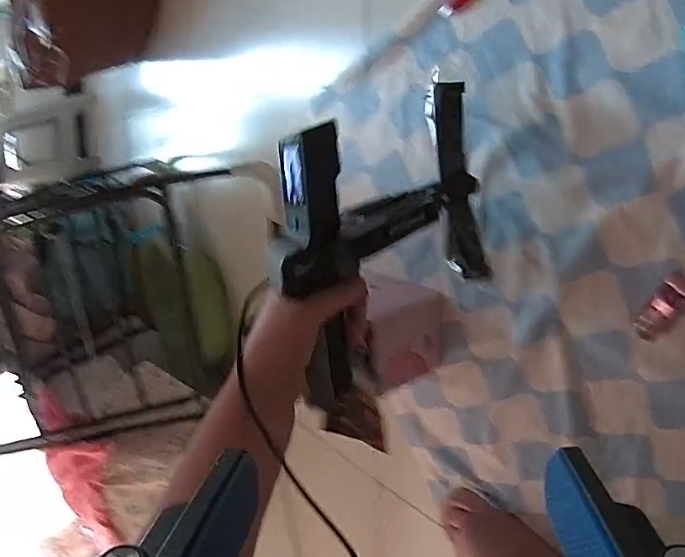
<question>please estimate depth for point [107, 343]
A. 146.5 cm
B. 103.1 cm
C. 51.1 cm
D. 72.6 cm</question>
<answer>B</answer>
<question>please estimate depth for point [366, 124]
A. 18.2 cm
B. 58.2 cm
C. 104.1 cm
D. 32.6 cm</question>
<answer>B</answer>
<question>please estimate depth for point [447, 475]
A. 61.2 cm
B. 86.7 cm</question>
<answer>A</answer>
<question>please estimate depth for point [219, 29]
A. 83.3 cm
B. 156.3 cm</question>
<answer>A</answer>
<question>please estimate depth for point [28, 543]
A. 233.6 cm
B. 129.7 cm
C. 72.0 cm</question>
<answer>A</answer>
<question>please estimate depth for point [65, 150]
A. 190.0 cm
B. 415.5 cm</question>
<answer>A</answer>
